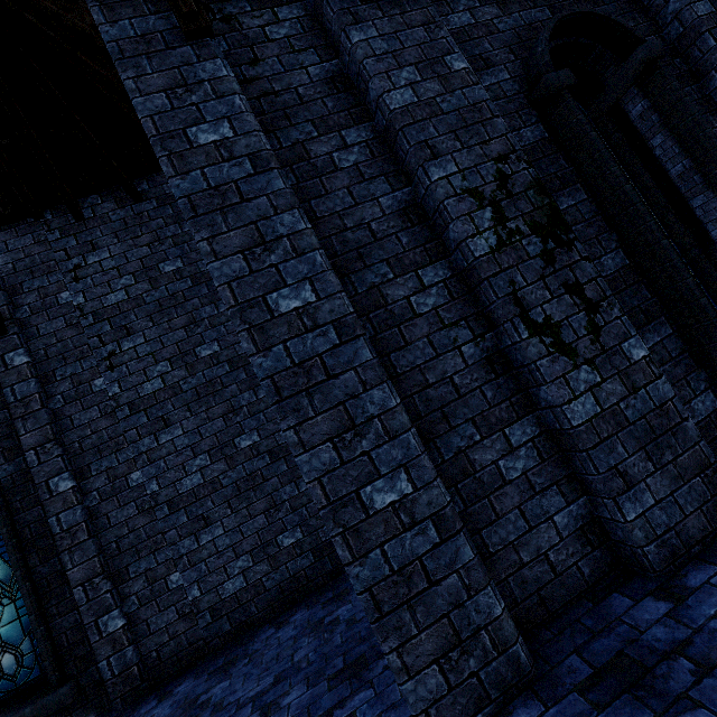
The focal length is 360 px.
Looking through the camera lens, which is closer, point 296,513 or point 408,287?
point 408,287

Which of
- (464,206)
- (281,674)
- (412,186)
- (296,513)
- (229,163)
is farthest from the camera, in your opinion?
(296,513)

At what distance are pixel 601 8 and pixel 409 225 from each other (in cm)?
382

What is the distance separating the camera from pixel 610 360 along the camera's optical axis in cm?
283

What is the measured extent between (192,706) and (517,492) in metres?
4.14

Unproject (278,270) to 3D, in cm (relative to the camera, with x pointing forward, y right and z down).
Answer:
(262, -58, -64)

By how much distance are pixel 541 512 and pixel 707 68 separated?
5174 millimetres

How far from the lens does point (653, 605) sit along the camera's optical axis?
2350mm

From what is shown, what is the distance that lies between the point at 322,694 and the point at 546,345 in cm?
345

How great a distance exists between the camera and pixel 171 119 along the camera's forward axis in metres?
2.76

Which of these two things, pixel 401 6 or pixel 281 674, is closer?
pixel 401 6

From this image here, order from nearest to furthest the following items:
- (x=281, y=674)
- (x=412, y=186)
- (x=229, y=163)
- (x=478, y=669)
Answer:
(x=478, y=669) → (x=229, y=163) → (x=412, y=186) → (x=281, y=674)

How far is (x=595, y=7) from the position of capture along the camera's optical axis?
4.12 m

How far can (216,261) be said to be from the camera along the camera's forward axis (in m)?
2.57

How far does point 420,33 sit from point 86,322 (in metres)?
5.76

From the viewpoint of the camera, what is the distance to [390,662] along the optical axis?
2.18 metres

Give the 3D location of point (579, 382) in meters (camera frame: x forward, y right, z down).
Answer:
(2.75, 1.70, 0.18)

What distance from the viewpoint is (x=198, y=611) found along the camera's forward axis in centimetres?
489

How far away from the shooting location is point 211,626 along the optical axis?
4.87 metres

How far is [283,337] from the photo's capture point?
8.25 ft

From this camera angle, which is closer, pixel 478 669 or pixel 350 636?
pixel 478 669

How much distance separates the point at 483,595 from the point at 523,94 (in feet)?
14.9

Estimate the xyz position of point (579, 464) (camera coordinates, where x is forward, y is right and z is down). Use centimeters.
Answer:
(276, 170, 81)
